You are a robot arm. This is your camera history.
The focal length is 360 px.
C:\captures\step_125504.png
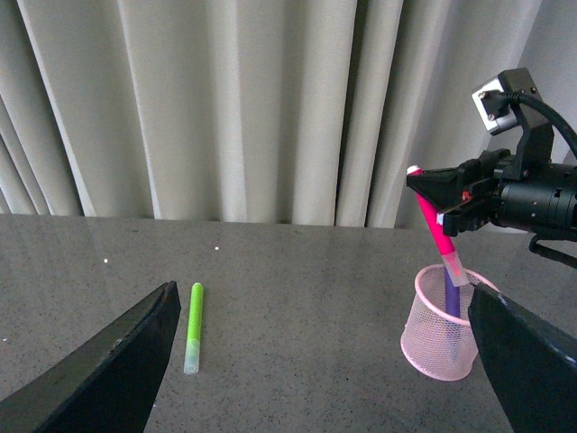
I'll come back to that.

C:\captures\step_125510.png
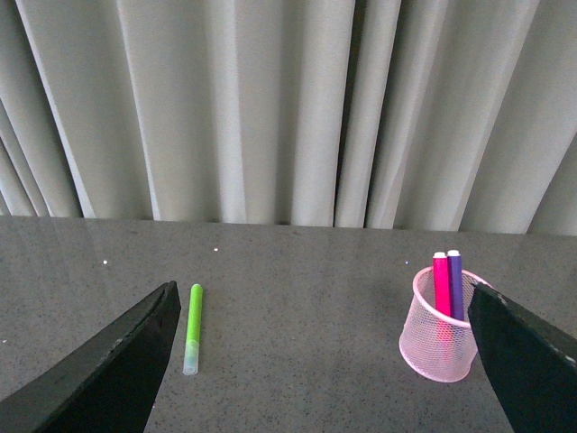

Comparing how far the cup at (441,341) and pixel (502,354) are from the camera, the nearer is pixel (502,354).
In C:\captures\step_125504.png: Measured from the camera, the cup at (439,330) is 36 centimeters away.
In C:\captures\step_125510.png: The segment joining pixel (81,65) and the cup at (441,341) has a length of 60 centimeters.
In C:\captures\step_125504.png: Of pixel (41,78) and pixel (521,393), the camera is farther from pixel (41,78).
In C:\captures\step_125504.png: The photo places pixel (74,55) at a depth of 51 centimeters.
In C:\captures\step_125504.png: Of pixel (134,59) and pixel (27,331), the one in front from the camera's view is pixel (27,331).
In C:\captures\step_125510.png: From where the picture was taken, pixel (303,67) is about 53 centimeters away.
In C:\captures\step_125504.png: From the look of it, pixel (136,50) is 49 centimeters from the camera.
